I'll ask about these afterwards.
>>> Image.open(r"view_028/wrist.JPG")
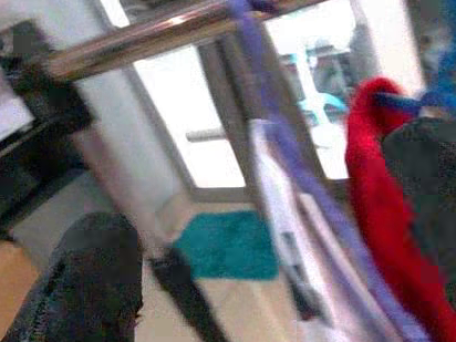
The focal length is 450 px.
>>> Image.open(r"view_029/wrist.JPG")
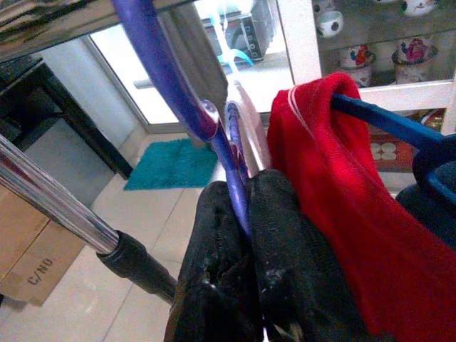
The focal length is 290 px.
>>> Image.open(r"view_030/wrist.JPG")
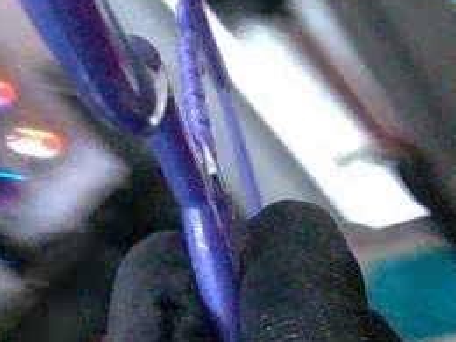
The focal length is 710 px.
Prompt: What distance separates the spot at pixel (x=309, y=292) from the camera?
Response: About 72 mm.

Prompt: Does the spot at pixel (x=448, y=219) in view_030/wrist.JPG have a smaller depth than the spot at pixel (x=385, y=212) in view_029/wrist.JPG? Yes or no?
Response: No.

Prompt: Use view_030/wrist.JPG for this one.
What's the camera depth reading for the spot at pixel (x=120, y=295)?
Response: About 78 mm.

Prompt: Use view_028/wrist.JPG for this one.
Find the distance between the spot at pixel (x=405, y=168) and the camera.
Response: About 97 mm.

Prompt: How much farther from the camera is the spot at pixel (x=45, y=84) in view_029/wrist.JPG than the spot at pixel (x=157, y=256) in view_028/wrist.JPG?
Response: 767 mm.

